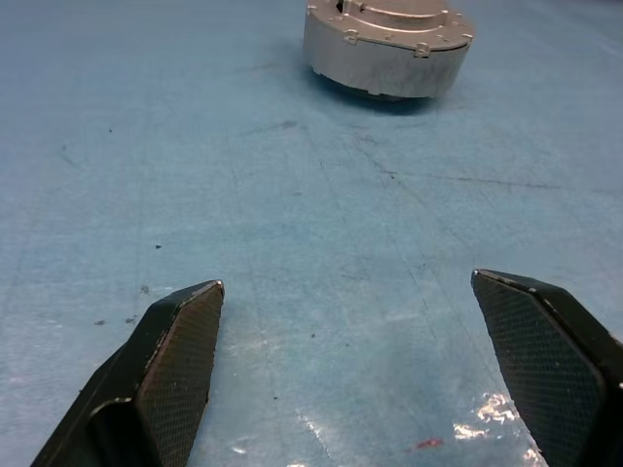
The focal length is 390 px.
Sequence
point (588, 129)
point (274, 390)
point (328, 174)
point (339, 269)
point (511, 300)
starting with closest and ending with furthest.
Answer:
1. point (511, 300)
2. point (274, 390)
3. point (339, 269)
4. point (328, 174)
5. point (588, 129)

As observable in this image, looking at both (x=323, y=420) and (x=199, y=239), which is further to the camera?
(x=199, y=239)

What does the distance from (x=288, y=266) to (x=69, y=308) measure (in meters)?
0.071

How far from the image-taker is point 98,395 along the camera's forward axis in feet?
0.197

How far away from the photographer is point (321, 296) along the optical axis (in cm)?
13.0

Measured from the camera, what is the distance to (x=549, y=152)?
0.213 metres

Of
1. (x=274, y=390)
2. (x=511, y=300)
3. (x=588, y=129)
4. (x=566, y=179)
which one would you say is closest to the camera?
(x=511, y=300)

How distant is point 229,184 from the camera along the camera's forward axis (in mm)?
163

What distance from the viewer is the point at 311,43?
0.689 feet

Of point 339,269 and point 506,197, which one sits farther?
point 506,197

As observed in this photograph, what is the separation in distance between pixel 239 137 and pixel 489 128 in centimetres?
14.6

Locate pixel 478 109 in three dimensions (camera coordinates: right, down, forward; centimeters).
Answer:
(10.5, -8.2, 23.8)

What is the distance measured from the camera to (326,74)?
21.3cm

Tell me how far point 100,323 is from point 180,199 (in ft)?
0.190

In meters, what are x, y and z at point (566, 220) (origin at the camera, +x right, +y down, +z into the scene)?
(0.117, -0.009, 0.175)

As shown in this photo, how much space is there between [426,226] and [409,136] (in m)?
0.068

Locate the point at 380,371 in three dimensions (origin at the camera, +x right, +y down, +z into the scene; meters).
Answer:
(0.020, 0.040, 0.114)

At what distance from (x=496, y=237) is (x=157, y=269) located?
13.5cm

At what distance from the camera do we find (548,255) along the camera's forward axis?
0.518 feet

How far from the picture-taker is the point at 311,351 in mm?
116

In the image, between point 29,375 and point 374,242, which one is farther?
point 374,242

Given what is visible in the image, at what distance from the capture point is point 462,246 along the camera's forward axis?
154 millimetres

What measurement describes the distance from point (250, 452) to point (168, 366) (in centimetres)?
4.1
